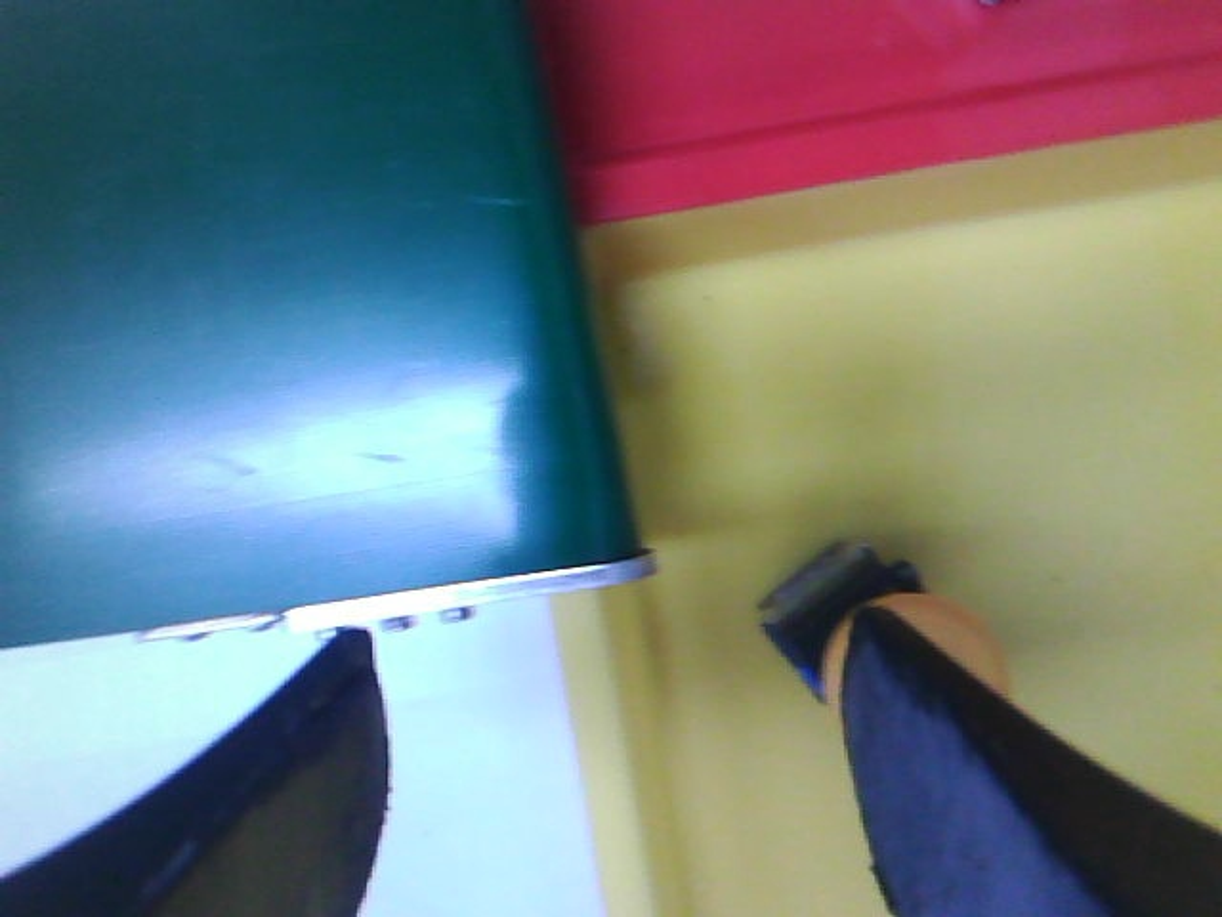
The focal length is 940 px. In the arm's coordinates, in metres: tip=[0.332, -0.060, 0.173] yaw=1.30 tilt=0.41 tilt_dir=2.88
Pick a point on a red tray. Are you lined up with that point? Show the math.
Red tray: pixel (694, 104)
Going straight down, the gripper lands at: (627, 579)
Offset right in the image: about 0.022 m
Offset up in the image: about 0.132 m
Image right, in the arm's axes = (cos(yaw), sin(yaw)) = (cos(1.30), sin(1.30)) = (0.267, 0.964)
Image up, in the arm's axes = (-sin(yaw), cos(yaw)) = (-0.964, 0.267)
Move = offset right * image right + offset up * image up = 0.022 * (0.267, 0.964) + 0.132 * (-0.964, 0.267) = (-0.121, 0.056) m
Target = tip + move = (0.332, -0.060) + (-0.121, 0.056) = (0.211, -0.004) m
Distance to move = sqrt((-0.121)^2 + 0.056^2) = 0.133 m
Lined up (within 0.02 m)? 0.133 >= 0.02, so no
